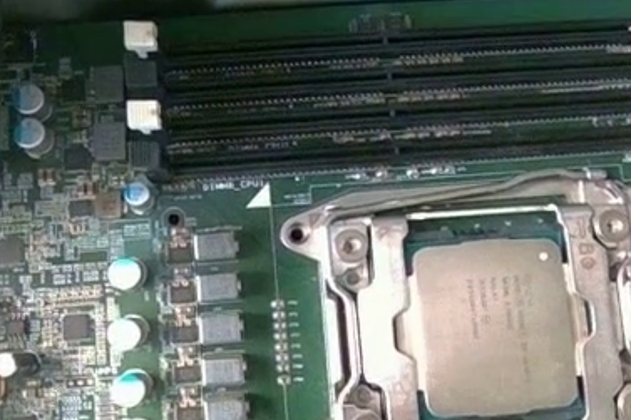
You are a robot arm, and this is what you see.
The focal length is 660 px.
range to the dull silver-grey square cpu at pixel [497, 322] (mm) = 166
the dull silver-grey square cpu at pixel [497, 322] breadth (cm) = 5
